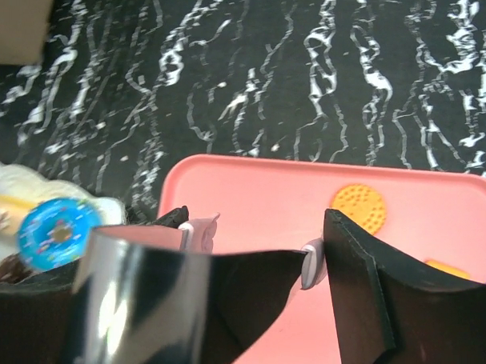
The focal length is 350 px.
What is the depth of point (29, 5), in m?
0.37
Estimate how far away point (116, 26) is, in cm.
39.7
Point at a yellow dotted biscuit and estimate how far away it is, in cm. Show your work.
Location: (357, 200)
Opposite edges: (339, 189), (384, 219)
Span in pixels = √((384 − 339)² + (219 − 189)²) = 54 px
True span ≈ 4.6 cm
Depth = focal length × true span / span in pixels = 350 × 4.6 / 54 = 29.8 cm
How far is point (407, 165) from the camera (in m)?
0.32
